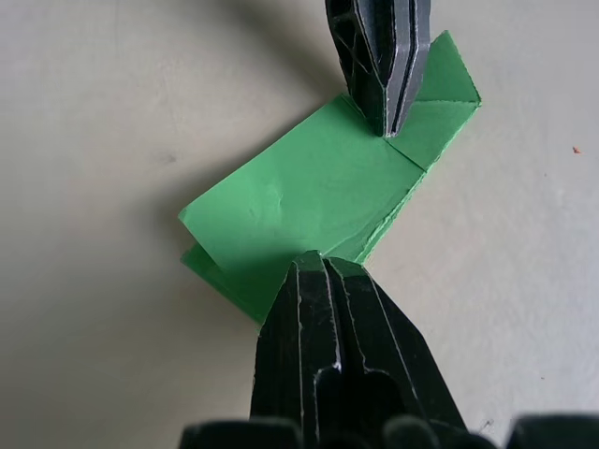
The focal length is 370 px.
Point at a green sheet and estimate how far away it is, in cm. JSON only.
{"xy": [329, 187], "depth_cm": 11.6}
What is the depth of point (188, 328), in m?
0.088
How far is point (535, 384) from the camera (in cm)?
11.4
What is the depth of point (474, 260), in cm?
12.4
